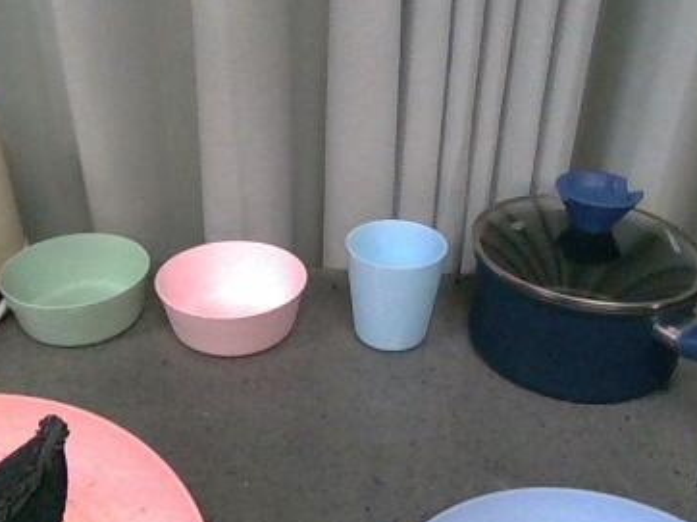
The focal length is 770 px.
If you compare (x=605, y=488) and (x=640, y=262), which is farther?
(x=640, y=262)

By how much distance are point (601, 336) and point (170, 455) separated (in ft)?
0.955

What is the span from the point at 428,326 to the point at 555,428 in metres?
0.127

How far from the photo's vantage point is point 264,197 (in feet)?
2.187

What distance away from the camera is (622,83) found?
639 millimetres

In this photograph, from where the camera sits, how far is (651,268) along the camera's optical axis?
53.7 cm

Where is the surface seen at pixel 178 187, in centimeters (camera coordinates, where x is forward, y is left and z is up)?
(69.8, 15.6, 6.7)

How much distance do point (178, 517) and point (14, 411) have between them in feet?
0.383

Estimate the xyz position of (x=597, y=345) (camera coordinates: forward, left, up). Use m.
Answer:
(0.513, -0.165, -0.056)

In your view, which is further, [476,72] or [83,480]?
[476,72]

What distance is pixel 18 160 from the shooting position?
68.8 centimetres

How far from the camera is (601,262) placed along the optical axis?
0.543 meters

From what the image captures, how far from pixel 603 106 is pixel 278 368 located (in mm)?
346

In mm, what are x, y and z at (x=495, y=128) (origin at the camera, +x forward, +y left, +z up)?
(630, -119, 107)

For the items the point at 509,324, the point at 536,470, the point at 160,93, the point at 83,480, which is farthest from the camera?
the point at 160,93

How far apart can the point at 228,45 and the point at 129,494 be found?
35.2cm

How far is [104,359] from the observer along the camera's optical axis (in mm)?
569

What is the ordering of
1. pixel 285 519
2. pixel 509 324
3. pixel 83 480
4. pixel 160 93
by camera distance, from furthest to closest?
pixel 160 93 → pixel 509 324 → pixel 285 519 → pixel 83 480

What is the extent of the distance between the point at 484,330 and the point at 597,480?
0.451 ft

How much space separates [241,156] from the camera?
2.107 feet

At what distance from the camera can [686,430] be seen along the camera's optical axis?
0.520 meters

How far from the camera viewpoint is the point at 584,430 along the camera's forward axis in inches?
20.34

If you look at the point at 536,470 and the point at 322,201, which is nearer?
the point at 536,470
